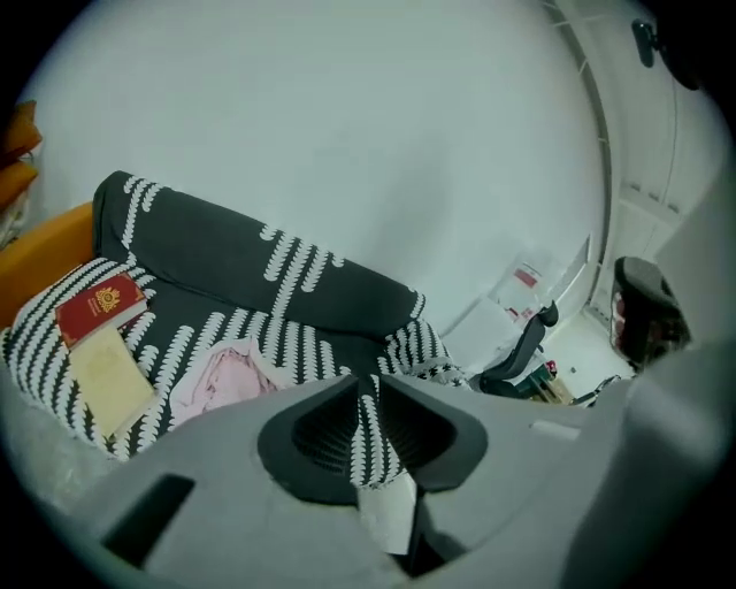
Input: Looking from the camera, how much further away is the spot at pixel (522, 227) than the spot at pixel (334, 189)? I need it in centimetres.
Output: 29.4 centimeters
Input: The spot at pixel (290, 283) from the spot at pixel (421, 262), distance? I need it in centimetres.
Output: 57.4 centimeters
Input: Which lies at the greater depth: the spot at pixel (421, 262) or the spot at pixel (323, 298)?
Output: The spot at pixel (421, 262)
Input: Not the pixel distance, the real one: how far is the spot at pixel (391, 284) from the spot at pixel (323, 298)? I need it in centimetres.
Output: 30.8 centimeters
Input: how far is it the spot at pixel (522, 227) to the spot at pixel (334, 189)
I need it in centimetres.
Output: 110.0 centimeters
